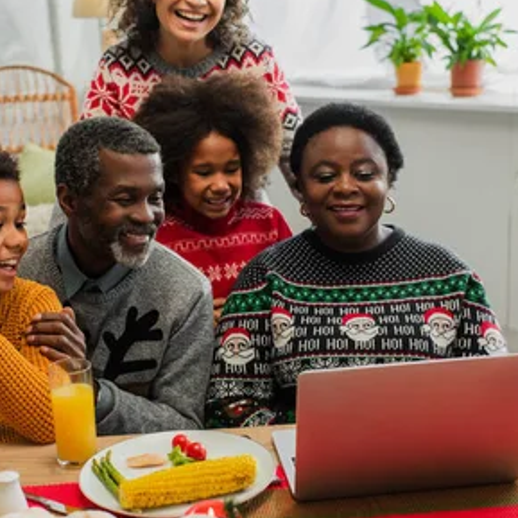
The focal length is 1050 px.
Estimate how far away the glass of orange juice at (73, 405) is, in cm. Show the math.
Edges: (69, 359), (77, 465)
Actual size ≈ 15.1 cm
Size in pixels = √((77 - 69)² + (465 - 359)²) = 106 px
Distance from the camera = focal length × actual size / size in pixels = 1050 × 15.1 / 106 = 149.6 cm
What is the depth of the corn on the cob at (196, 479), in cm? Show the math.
Edges: (118, 497), (257, 469)
Actual size ≈ 18.1 cm
Size in pixels = √((257 - 118)² + (497 - 469)²) = 142 px
Distance from the camera = focal length × actual size / size in pixels = 1050 × 18.1 / 142 = 133.8 cm
